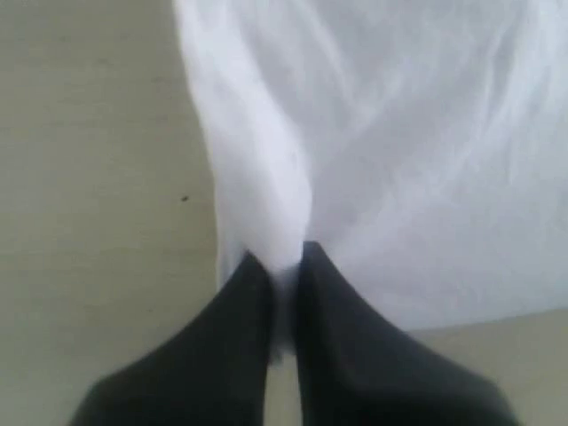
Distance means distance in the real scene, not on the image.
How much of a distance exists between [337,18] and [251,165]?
0.054m

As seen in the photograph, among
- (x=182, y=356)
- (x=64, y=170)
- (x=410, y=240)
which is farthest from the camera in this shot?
(x=410, y=240)

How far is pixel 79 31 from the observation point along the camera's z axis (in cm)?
12.1

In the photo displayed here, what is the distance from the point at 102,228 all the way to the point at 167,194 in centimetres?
2.0

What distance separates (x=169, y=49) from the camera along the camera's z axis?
0.423 ft

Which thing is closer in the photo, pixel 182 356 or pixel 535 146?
pixel 182 356

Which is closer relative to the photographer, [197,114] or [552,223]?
[197,114]

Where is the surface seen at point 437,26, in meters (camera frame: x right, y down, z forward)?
(0.052, -0.056, 0.148)

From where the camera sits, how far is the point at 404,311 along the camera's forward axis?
0.158 meters

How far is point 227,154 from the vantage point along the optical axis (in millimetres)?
133

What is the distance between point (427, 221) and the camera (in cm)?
15.5

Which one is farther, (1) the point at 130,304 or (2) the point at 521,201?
(2) the point at 521,201

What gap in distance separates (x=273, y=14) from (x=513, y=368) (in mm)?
160

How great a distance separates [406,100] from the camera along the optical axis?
0.147 m

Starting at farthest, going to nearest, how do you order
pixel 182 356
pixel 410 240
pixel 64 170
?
pixel 410 240 → pixel 64 170 → pixel 182 356

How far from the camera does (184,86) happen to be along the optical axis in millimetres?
131

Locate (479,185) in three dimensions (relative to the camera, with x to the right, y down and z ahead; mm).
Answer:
(71, -3, 159)

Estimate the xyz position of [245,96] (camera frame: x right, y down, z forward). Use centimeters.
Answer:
(-1.1, -3.0, 13.3)

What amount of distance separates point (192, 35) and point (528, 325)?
16.5 cm

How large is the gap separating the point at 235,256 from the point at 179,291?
0.020m

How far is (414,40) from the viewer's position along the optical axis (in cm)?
14.6

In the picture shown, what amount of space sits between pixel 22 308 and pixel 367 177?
0.110 metres

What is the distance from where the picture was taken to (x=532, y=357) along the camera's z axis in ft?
0.580
